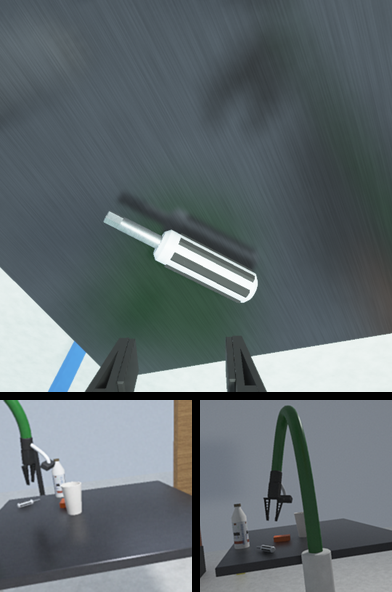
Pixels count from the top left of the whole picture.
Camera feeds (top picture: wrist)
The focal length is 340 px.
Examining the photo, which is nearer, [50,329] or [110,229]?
[110,229]

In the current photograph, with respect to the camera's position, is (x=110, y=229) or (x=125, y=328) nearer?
(x=110, y=229)

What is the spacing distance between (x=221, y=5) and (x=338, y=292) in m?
0.197

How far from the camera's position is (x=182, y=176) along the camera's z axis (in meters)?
0.205

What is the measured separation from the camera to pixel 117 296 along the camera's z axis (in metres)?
0.275

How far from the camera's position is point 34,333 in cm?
188.0

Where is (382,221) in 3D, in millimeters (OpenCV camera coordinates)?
(113, 16, 199)

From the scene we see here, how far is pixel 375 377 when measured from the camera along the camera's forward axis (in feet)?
5.380

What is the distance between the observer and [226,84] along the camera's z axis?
17.2 cm

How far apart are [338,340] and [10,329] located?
81.78 inches

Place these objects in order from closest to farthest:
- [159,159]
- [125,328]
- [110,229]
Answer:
[159,159] → [110,229] → [125,328]

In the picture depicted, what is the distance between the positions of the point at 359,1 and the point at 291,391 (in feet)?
6.816

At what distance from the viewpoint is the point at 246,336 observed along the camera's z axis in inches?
10.91

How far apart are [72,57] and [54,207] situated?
0.103 meters

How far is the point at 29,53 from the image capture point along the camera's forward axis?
18.1 cm

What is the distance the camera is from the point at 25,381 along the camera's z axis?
2.193 metres

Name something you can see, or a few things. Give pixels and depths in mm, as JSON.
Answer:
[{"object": "screwdriver", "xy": [193, 259], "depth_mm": 213}]

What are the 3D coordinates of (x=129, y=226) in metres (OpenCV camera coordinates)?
(-0.042, 0.019, 0.214)
